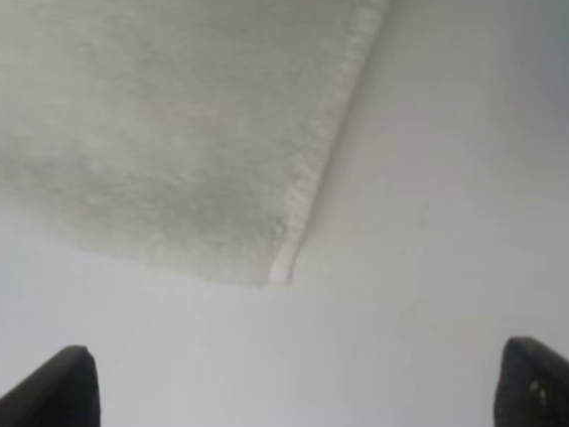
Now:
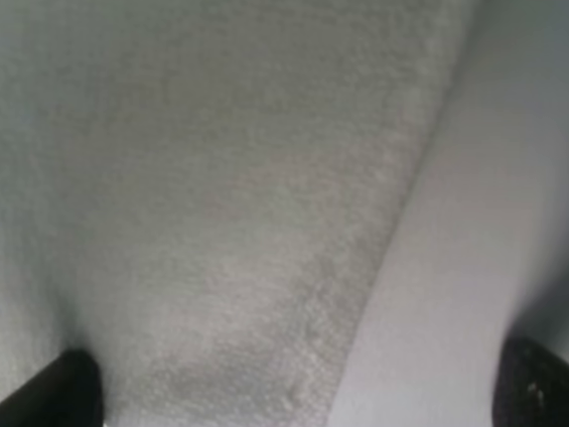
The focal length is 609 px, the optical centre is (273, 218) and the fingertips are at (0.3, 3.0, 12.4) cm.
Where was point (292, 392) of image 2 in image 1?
[281, 218]
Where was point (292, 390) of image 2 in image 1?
[281, 217]
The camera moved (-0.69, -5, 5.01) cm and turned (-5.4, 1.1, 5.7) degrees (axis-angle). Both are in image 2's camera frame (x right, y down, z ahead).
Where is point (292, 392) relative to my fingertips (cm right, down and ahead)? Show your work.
In image 1: (281, 218)
Lens distortion: small
Corrected for the turn = (281, 218) rotated by (5.4, -1.1, -5.7) degrees = (266, 160)
Disparity in y = 160 − 392 = -232 px
Pixels from centre = 160 − 218 = -58 px
Depth = (focal length × move down − pixels from centre × move ahead) / disparity = (609 × (-5) − (-58) × 5.01) / (-232) = (-3045 − (-290.58)) / (-232) = -2754.42 / (-232) = 11.9 cm
Right of the camera = (x − centre x) × depth / focal length = (292 − 273) × 11.9 / 609 = 0.4 cm
Down from the camera = (y − centre y) × depth / focal length = (392 − 218) × 11.9 / 609 = 3.4 cm
From the fingertips = (right, down, depth) − fingertips = (0.4, 3.4, 11.9) − (0.3, 3.0, 12.4) = (0.1, 0.4, -0.5) cm
Between the fingers? yes
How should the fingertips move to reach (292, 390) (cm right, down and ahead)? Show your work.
In image 1: (281, 217)
Lens distortion: small
Corrected for the turn = (281, 217) rotated by (5.4, -1.1, -5.7) degrees = (266, 159)
Disparity in y = 159 − 390 = -231 px
Pixels from centre = 159 − 218 = -59 px
Depth = (focal length × move down − pixels from centre × move ahead) / disparity = (609 × (-5) − (-59) × 5.01) / (-231) = (-3045 − (-295.59)) / (-231) = -2749.41 / (-231) = 11.9 cm
Right of the camera = (x − centre x) × depth / focal length = (292 − 273) × 11.9 / 609 = 0.4 cm
Down from the camera = (y − centre y) × depth / focal length = (390 − 218) × 11.9 / 609 = 3.4 cm
From the fingertips = (right, down, depth) − fingertips = (0.4, 3.4, 11.9) − (0.3, 3.0, 12.4) = (0.1, 0.4, -0.5) cm
Between the fingers? yes
